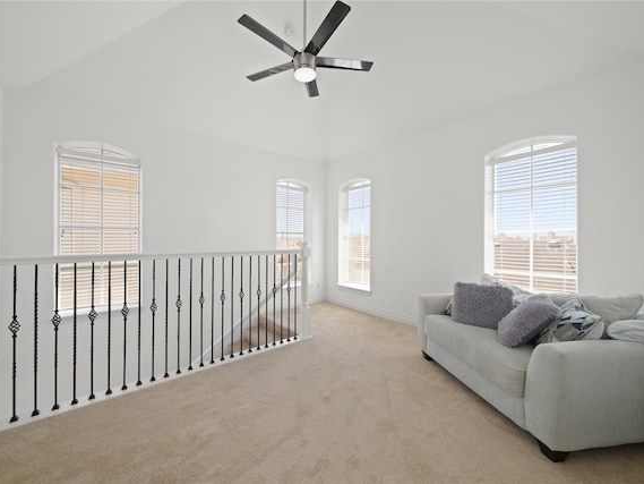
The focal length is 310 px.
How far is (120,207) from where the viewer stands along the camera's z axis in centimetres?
402

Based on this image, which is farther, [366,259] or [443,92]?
[366,259]

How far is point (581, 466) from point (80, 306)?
484 cm

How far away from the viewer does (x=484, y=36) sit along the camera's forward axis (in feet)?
10.1

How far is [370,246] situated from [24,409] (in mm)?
4819

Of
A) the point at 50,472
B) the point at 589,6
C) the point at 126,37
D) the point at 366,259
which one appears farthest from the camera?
the point at 366,259

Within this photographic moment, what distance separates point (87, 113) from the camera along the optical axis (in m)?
3.68

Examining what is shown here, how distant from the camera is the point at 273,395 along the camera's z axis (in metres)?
2.44

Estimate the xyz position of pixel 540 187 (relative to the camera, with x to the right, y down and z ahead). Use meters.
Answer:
(2.44, -0.61, 3.44)

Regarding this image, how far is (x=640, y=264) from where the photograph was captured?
2792 mm

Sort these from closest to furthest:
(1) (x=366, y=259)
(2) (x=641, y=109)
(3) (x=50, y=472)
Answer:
(3) (x=50, y=472) < (2) (x=641, y=109) < (1) (x=366, y=259)

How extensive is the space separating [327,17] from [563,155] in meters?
2.86

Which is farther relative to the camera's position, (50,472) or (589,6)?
(589,6)

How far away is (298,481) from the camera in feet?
5.21

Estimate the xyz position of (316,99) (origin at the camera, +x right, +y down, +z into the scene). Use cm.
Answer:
(-9, -223, 480)

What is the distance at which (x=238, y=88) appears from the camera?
4.19 m

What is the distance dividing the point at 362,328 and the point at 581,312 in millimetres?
2670

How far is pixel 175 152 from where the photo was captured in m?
4.35

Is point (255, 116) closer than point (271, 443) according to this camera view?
No

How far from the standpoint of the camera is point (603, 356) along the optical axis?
1723 mm

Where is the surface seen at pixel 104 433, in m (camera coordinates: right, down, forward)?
(-1.35, 1.19, 1.91)

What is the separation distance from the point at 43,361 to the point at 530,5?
579cm

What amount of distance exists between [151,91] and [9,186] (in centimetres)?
183
